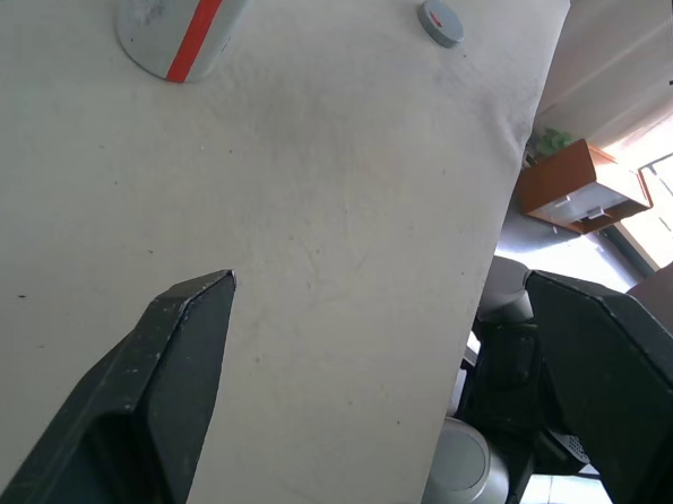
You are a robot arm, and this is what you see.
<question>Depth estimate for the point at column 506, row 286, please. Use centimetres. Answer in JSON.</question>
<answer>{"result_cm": 48.7}</answer>
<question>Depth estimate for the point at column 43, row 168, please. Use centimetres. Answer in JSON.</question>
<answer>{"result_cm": 17.5}</answer>
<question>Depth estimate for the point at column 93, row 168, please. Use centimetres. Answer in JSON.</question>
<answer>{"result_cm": 18.6}</answer>
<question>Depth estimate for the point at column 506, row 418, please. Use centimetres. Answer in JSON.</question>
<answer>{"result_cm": 40.2}</answer>
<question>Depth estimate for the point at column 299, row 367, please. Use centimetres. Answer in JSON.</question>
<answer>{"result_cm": 20.8}</answer>
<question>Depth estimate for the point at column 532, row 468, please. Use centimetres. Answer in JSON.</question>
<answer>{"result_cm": 40.0}</answer>
